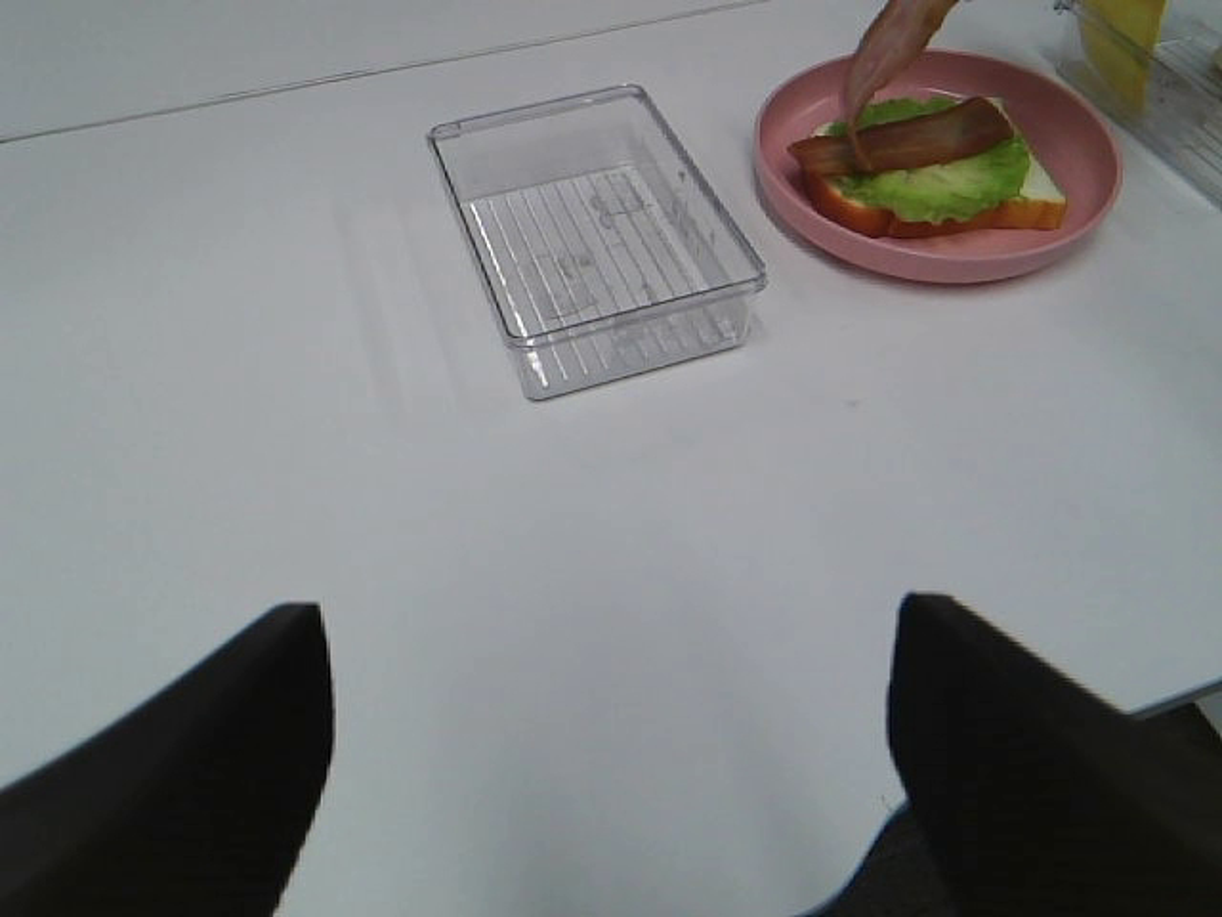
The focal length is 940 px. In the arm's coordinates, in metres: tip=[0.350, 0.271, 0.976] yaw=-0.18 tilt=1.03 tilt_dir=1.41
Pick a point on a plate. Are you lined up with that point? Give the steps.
Plate: at (936, 258)
Going straight down, the gripper lands: below the image
Error right in the image ≈ 0.171 m
Error up in the image ≈ 0.323 m
Image right, in the arm's axes = (cos(yaw), sin(yaw)) = (cos(-0.18), sin(-0.18)) = (0.984, -0.179)
Image up, in the arm's axes = (-sin(yaw), cos(yaw)) = (0.179, 0.984)
Move = error right · image right + error up · image up = 0.171 · (0.984, -0.179) + 0.323 · (0.179, 0.984) = (0.226, 0.287) m
Target = tip + move = (0.350, 0.271) + (0.226, 0.287) = (0.576, 0.558) m
Length of the move = √(0.226² + 0.287²) = 0.365 m
Lined up (within 0.02 m)? 0.365 ≥ 0.02, so no
